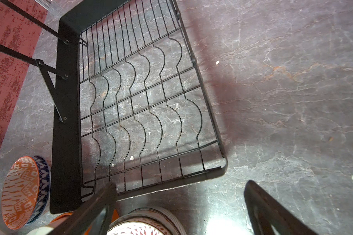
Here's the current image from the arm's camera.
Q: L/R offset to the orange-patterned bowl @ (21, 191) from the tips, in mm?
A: Left 257mm.
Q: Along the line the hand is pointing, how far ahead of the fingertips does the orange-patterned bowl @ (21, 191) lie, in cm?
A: About 8.2cm.
